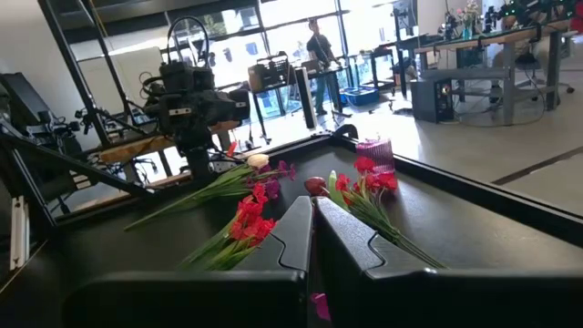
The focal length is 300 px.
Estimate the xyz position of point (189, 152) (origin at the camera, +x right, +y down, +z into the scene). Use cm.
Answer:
(-24.2, -2.0, 71.5)

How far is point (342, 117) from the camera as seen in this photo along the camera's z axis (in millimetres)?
4481

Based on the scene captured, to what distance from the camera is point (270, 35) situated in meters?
4.989

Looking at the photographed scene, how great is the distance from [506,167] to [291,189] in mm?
2176

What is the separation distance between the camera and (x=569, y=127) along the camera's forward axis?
95.95 inches

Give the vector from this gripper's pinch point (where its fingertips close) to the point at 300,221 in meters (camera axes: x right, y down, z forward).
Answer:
(-0.008, -0.002, -0.028)

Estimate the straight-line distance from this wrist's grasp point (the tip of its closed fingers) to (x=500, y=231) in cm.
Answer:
34.1

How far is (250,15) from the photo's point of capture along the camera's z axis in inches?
193.13

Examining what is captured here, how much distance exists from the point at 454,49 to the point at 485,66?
0.357 m

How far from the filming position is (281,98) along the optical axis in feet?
15.758

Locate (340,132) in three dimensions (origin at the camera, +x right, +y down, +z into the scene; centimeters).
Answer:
(13.8, -7.8, 81.4)

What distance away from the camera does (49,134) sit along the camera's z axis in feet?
5.546

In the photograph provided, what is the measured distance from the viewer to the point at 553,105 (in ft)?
9.399

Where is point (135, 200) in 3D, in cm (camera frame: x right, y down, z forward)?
(-37.2, 9.6, 70.9)

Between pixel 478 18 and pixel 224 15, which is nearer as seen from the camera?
pixel 478 18

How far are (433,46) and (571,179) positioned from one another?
2.093 metres

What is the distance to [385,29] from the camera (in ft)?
16.702

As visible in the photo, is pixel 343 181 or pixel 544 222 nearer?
pixel 544 222

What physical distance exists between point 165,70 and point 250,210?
378 mm

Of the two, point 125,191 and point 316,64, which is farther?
point 316,64

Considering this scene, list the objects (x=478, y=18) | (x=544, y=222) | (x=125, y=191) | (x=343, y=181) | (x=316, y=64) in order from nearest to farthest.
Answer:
1. (x=544, y=222)
2. (x=343, y=181)
3. (x=125, y=191)
4. (x=478, y=18)
5. (x=316, y=64)

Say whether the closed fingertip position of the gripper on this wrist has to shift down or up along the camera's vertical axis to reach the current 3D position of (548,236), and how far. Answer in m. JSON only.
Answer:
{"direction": "down", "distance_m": 0.064}

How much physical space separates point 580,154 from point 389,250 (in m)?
2.789

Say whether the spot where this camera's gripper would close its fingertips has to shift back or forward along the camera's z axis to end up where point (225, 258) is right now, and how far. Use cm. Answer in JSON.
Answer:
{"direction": "forward", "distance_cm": 27.2}

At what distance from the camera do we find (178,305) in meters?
0.034

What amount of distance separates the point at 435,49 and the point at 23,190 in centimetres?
371.3

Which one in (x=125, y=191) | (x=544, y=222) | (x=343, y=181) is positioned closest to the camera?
(x=544, y=222)
